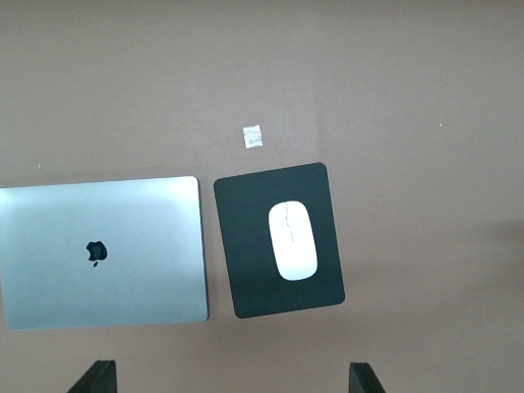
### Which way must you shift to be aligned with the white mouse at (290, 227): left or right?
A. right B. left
A. right

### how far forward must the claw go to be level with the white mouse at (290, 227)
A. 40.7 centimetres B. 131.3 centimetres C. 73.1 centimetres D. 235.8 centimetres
A. 40.7 centimetres

